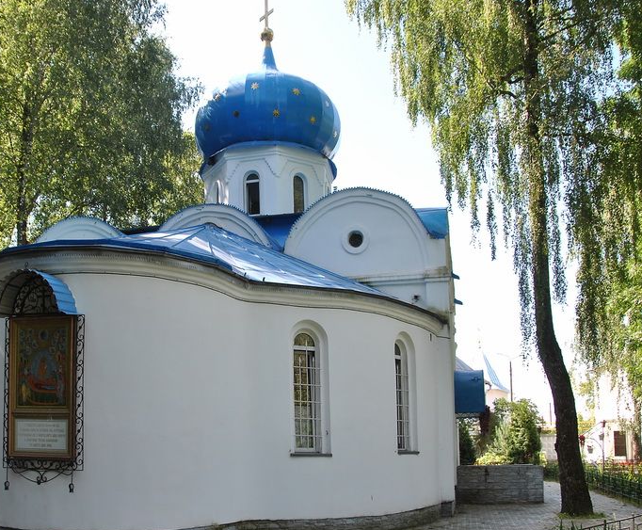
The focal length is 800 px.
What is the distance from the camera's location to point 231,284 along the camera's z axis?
11849mm

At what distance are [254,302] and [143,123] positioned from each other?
11463mm

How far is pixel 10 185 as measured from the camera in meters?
21.3

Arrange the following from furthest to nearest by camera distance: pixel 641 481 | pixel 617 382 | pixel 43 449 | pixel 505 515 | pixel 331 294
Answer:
pixel 617 382
pixel 641 481
pixel 505 515
pixel 331 294
pixel 43 449

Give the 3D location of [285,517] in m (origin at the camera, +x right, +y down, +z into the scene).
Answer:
(-0.53, 3.80, 12.12)

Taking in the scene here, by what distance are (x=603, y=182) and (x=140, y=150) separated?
1275 cm

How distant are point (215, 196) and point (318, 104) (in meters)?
3.77

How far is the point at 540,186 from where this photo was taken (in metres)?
14.4

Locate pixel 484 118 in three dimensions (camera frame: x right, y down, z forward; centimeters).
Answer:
(307, -276, 1517)

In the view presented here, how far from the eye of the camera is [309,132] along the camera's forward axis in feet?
69.9

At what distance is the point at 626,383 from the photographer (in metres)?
30.1

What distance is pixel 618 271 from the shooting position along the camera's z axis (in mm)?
14632

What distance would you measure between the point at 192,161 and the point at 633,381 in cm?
1602

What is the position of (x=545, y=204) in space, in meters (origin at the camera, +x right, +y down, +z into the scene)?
(4.03, -1.08, 14.52)

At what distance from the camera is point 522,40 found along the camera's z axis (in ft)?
48.3

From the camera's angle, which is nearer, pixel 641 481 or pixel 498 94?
pixel 498 94

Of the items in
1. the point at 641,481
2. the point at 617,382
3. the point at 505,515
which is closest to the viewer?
the point at 505,515

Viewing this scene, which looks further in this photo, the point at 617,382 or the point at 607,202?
the point at 617,382

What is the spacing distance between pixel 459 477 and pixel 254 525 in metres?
8.07

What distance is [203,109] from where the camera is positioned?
2157 centimetres

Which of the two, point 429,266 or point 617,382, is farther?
point 617,382

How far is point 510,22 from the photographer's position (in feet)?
47.6

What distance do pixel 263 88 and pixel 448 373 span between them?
9.17 m
